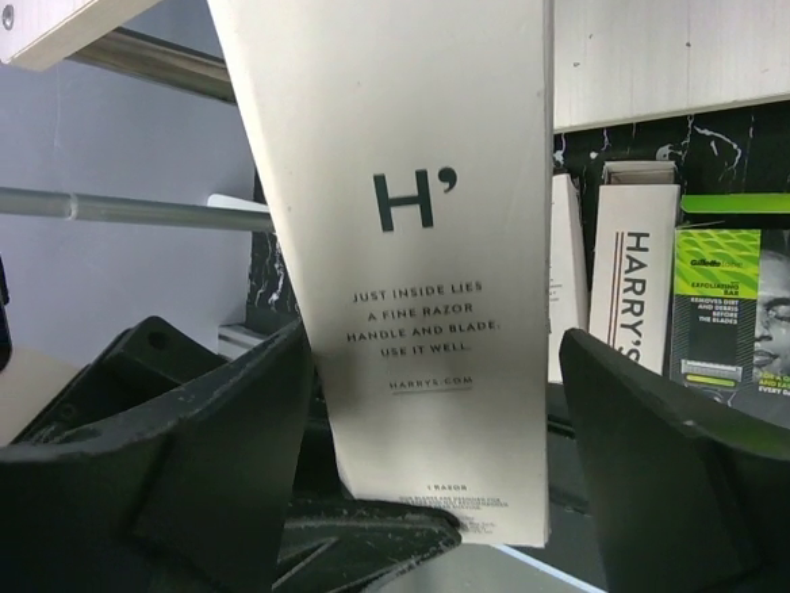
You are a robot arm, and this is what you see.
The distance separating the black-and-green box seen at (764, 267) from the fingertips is 263mm.
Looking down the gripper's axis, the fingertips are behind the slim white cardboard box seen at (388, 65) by 6mm.
